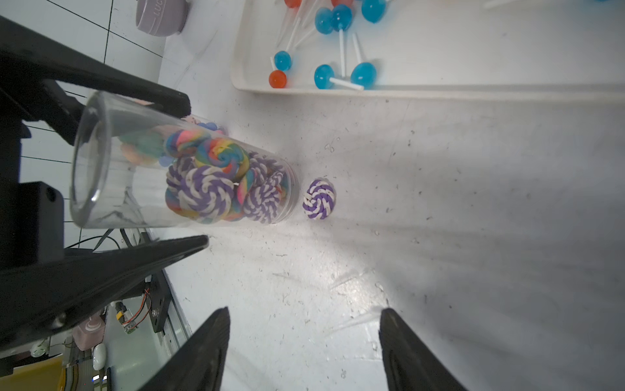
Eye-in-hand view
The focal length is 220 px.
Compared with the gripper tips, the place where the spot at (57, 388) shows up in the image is lower.
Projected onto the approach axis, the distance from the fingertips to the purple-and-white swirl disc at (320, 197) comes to 2.9 in.
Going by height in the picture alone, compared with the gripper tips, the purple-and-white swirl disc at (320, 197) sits higher.
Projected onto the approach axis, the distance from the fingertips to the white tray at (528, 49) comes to 1.6 in.
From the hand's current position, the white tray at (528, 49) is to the right.
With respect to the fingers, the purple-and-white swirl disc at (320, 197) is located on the right.
